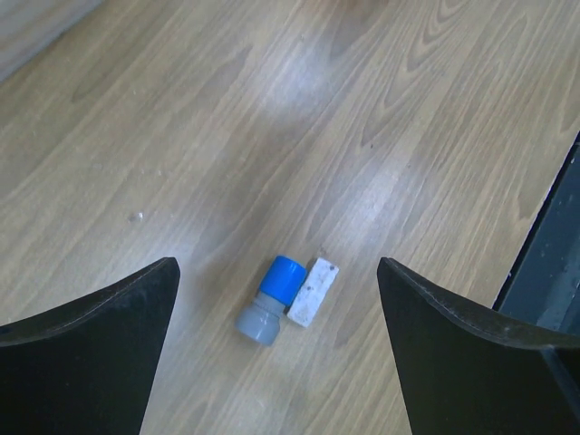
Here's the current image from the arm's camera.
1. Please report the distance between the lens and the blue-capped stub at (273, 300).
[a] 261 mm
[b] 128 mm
a
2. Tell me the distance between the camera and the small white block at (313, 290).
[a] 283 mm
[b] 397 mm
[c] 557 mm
a
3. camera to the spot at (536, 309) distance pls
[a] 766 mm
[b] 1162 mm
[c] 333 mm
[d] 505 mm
c
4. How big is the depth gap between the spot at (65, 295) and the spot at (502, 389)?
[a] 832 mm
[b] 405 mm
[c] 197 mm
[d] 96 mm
c
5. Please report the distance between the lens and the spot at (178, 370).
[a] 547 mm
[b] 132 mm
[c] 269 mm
c
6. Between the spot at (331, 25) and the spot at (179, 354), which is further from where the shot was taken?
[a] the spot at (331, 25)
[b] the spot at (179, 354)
a
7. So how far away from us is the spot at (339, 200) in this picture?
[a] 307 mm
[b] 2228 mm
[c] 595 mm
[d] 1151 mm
a
